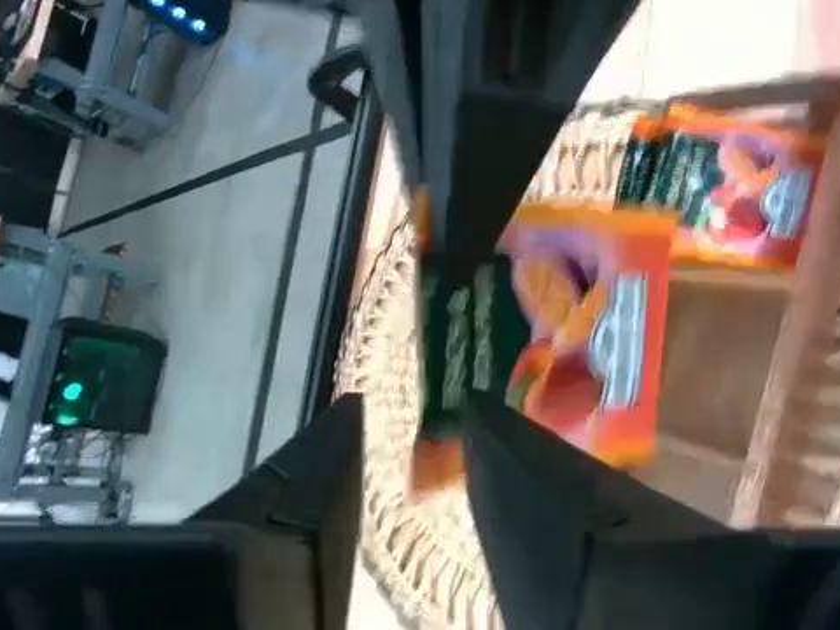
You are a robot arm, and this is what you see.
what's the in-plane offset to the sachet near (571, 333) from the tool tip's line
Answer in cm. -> 3.7 cm to the right, 0.8 cm up.
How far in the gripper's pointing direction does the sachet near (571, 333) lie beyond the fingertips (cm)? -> Approx. 2.4 cm.
